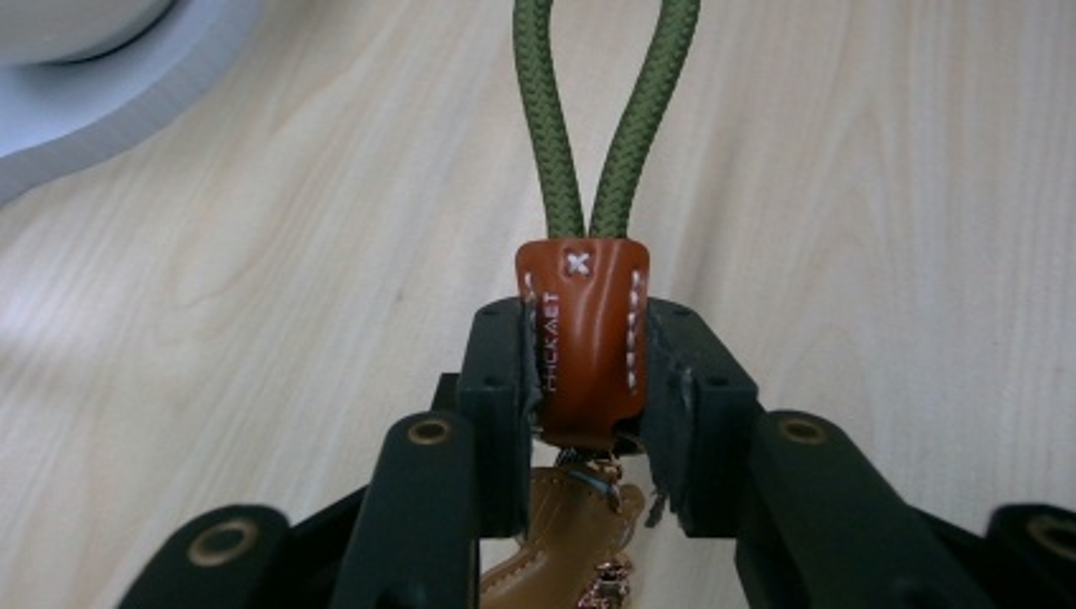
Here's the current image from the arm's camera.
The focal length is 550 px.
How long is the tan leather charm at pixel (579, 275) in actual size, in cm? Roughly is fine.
about 4 centimetres
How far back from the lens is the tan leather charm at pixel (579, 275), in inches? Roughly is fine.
about 4 inches
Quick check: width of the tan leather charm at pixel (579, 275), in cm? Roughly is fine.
about 2 centimetres
